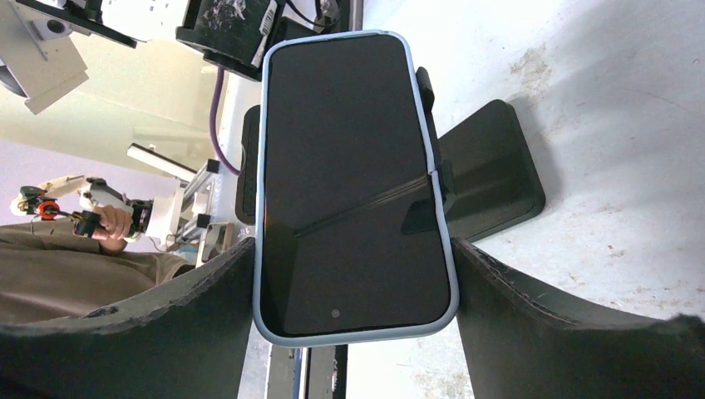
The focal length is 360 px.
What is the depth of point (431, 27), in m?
0.272
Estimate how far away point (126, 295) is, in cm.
95.7
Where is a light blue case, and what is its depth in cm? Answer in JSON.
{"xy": [395, 332], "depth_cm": 12.0}
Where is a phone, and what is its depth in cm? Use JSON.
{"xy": [356, 280], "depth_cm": 12.7}
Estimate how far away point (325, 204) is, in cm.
13.9
